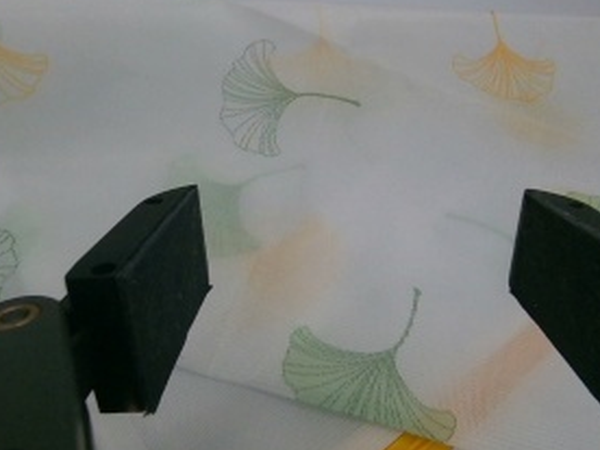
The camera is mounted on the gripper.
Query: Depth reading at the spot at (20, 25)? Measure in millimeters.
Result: approximately 209 millimeters
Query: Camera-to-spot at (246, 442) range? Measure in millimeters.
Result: approximately 136 millimeters
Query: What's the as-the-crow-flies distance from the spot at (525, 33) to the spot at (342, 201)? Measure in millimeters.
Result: approximately 142 millimeters
